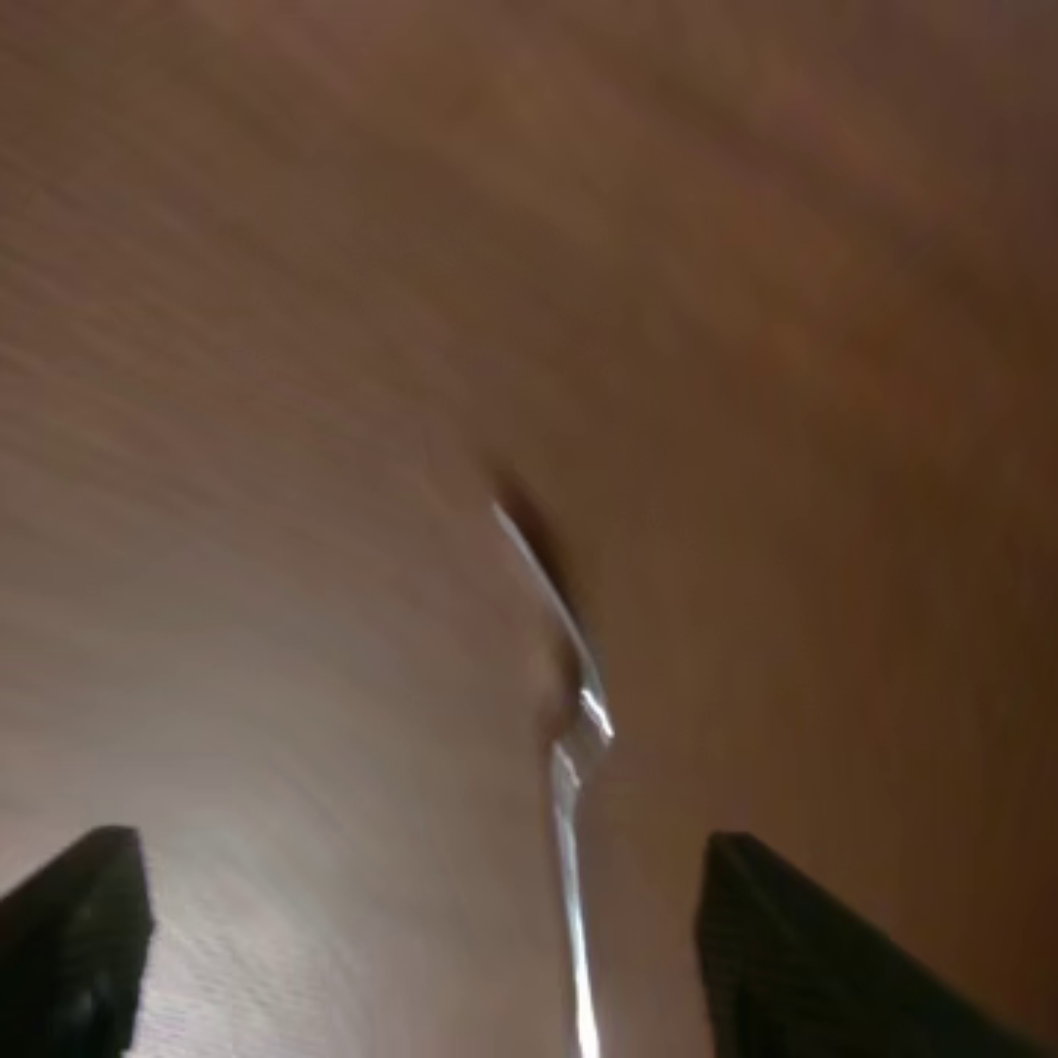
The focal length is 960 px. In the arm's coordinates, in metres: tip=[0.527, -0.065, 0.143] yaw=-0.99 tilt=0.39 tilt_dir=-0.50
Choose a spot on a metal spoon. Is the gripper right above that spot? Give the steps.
Metal spoon: at (586, 736)
Spot straight below the gripper: (208, 527)
Offset right in the picture ≈ 0.106 m
Offset up in the picture ≈ -0.071 m
Picture right, in the arm's axes = (cos(yaw), sin(yaw)) = (cos(-0.99), sin(-0.99)) = (0.549, -0.836)
Picture up, in the arm's axes = (-sin(yaw), cos(yaw)) = (0.836, 0.549)
Move = offset right · picture right + offset up · picture up = 0.106 · (0.549, -0.836) + (-0.071) · (0.836, 0.549) = (-0.001, -0.128) m
Goal = tip + move = (0.527, -0.065) + (-0.001, -0.128) = (0.526, -0.193) m
Length of the move = √((-0.001)² + (-0.128)²) = 0.128 m
Lined up (within 0.02 m)? 0.128 ≥ 0.02, so no
